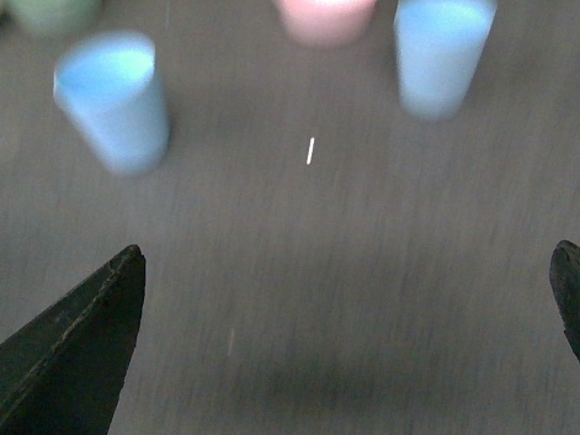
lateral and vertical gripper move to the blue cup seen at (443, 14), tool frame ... right: 10.6 cm / down: 4.0 cm
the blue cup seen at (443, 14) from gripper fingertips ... 35.3 cm
